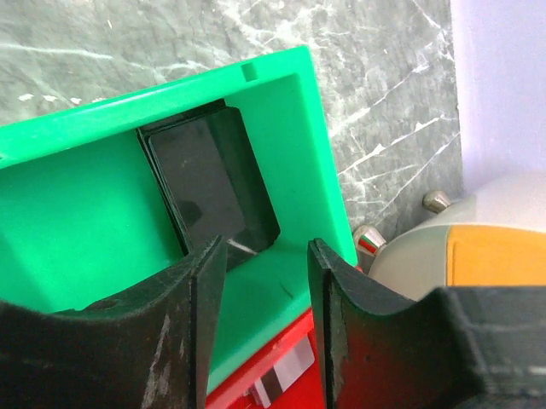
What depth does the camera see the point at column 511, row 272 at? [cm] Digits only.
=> 19.3
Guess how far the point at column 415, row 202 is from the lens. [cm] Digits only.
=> 37.0
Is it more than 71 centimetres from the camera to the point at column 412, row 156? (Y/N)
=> N
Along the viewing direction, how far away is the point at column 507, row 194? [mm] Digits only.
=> 267
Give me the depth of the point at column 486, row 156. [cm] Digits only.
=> 43.6
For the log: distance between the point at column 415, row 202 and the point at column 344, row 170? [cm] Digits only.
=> 12.5
